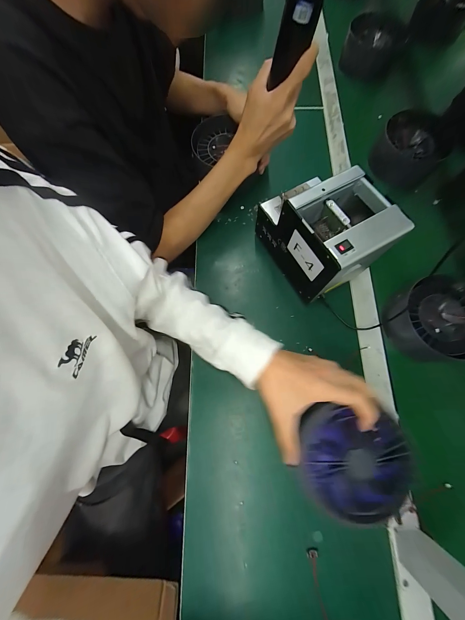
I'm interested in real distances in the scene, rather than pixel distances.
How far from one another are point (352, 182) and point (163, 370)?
0.483 meters

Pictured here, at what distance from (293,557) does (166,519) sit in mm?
405

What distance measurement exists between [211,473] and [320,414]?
20.0 cm

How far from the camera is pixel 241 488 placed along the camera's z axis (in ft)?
1.129

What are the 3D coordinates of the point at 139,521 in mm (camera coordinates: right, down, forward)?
(-209, 476, 511)

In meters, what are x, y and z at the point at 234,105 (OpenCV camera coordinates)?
(0.004, -0.395, 0.439)

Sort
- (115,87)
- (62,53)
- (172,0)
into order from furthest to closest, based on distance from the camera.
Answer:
(172,0), (115,87), (62,53)

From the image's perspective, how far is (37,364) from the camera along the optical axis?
0.177m

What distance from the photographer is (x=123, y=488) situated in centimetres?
50.1

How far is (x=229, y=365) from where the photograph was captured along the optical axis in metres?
0.331

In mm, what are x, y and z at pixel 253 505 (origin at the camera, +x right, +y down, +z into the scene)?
(32, 292, 339)

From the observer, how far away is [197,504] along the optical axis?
0.336 meters

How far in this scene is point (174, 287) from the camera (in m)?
0.349

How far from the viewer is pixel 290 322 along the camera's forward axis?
0.417 meters

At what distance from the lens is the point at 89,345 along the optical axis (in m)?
0.236

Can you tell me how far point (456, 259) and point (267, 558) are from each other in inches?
28.38

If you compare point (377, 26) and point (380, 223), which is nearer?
point (380, 223)

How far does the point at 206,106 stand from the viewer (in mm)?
487

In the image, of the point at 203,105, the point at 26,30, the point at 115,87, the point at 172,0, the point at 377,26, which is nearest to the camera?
the point at 26,30

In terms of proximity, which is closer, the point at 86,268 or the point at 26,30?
the point at 86,268

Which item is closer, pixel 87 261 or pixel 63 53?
pixel 87 261

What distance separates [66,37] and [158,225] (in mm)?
245

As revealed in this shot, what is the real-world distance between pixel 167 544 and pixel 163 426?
0.297 meters
